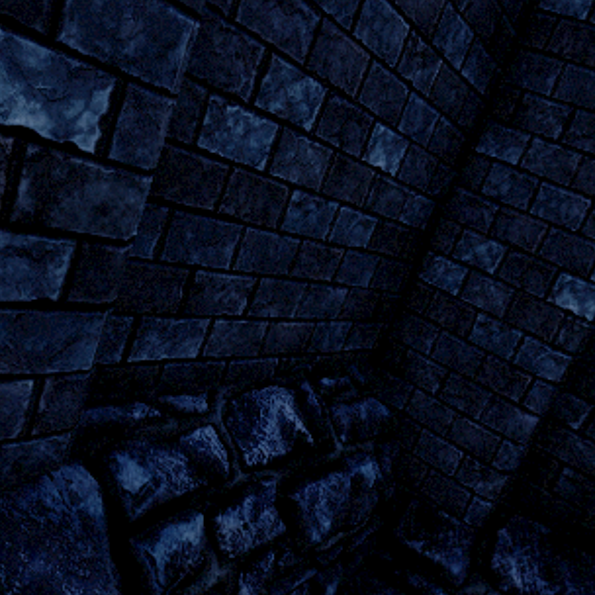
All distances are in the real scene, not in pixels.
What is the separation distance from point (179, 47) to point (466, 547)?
2897 mm

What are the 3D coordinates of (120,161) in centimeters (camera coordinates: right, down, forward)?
(-40, -30, 158)

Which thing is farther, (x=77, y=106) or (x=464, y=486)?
(x=464, y=486)

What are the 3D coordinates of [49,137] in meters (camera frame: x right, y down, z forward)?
(-0.50, -0.32, 1.43)

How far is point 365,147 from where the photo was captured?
2865 millimetres

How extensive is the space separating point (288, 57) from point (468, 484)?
2.37 meters

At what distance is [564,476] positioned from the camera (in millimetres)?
3329

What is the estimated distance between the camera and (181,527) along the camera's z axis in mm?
2070

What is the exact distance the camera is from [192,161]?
2145 millimetres

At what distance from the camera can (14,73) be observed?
1.32 metres

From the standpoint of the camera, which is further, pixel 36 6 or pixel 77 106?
pixel 77 106

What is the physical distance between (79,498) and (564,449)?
264cm

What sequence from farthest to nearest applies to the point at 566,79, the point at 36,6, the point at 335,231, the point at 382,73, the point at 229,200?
the point at 566,79 → the point at 335,231 → the point at 382,73 → the point at 229,200 → the point at 36,6

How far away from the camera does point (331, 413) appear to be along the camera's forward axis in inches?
124

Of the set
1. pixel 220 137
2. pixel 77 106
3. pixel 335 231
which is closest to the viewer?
pixel 77 106

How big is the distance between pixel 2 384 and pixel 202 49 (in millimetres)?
1116

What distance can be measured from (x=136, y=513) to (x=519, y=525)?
2.38m

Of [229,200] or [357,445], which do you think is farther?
[357,445]

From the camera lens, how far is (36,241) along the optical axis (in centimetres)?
149

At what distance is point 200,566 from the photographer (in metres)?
2.20

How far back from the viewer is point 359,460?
3.15 m

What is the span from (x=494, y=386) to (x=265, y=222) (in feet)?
5.32

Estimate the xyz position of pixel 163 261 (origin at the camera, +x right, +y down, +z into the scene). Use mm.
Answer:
(-441, -106, 2221)
